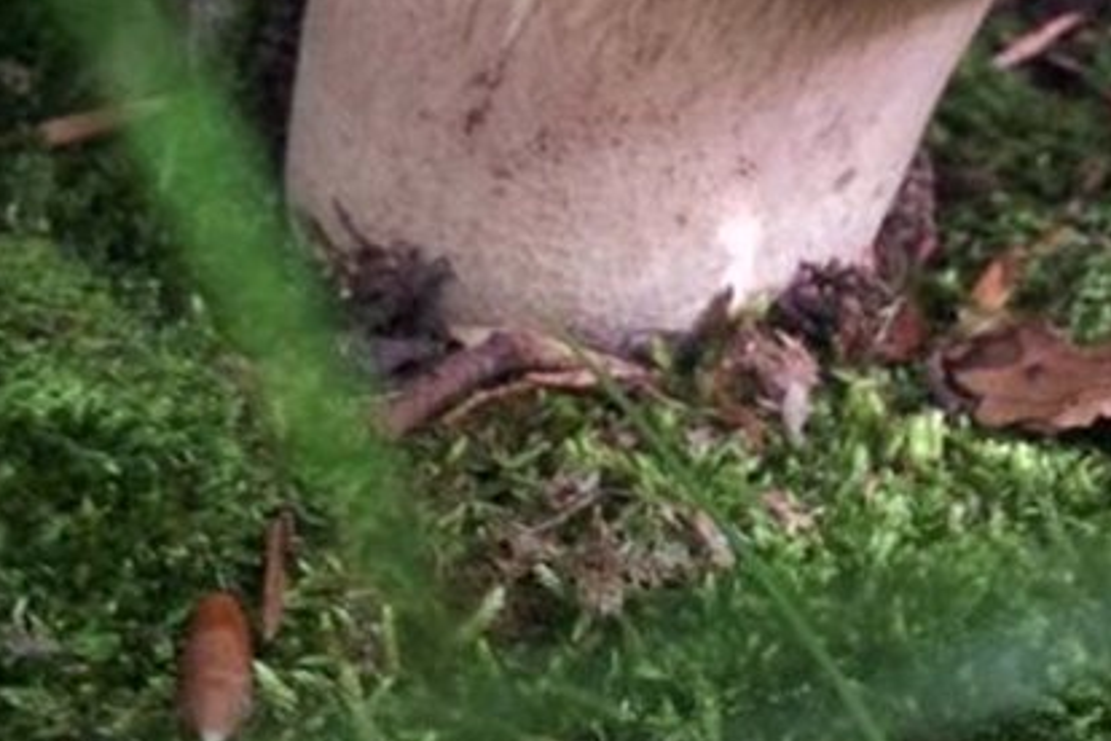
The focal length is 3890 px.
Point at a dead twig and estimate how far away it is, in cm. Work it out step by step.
Position in the image: (500, 377)
Edge pixels: (382, 404), (637, 363)
Apparent size = √((637 - 382)² + (404 - 363)²) = 258 px
Actual size ≈ 2.6 cm
Depth = focal length · actual size / apparent size = 3890 · 2.6 / 258 = 39.2 cm
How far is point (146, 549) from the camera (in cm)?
34.8
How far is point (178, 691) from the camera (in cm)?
33.8
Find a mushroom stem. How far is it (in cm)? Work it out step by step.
Position in the image: (599, 92)
Edge pixels: (304, 49), (916, 140)
Apparent size = √((916 - 304)² + (140 - 49)²) = 619 px
Actual size ≈ 6.2 cm
Depth = focal length · actual size / apparent size = 3890 · 6.2 / 619 = 39.0 cm
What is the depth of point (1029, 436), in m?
0.40
